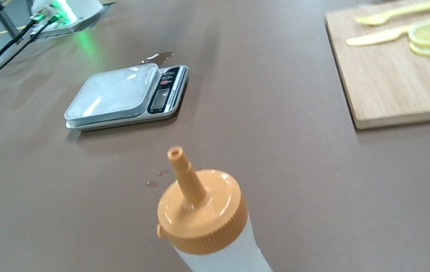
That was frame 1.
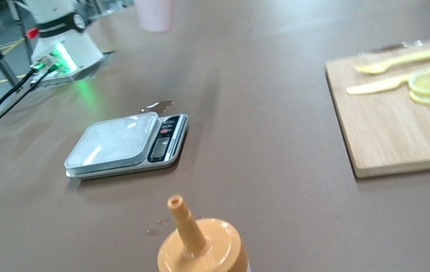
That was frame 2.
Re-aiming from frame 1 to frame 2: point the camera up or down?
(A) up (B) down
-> A
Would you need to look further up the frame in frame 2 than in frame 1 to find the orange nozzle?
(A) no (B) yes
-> A
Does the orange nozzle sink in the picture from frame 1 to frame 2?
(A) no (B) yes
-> B
